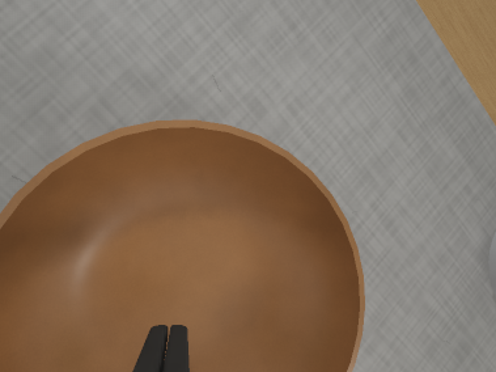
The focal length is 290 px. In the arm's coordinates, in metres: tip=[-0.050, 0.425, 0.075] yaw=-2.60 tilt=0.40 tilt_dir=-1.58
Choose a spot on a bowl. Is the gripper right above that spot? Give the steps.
Bowl: pixel (168, 260)
Where the gripper would land: (162, 294)
Offset right in the picture ≈ 0.003 m
Offset up in the picture ≈ 0.019 m
Picture right, in the arm's axes = (cos(yaw), sin(yaw)) = (cos(-2.60), sin(-2.60)) = (-0.857, -0.516)
Picture up, in the arm's axes = (-sin(yaw), cos(yaw)) = (0.516, -0.857)
Move = offset right · picture right + offset up · picture up = 0.003 · (-0.857, -0.516) + 0.019 · (0.516, -0.857) = (0.007, -0.018) m
Target = tip + move = (-0.050, 0.425) + (0.007, -0.018) = (-0.043, 0.407) m
Length of the move = √(0.007² + (-0.018)²) = 0.019 m
Lined up (within 0.02 m)? 0.019 < 0.02, so yes
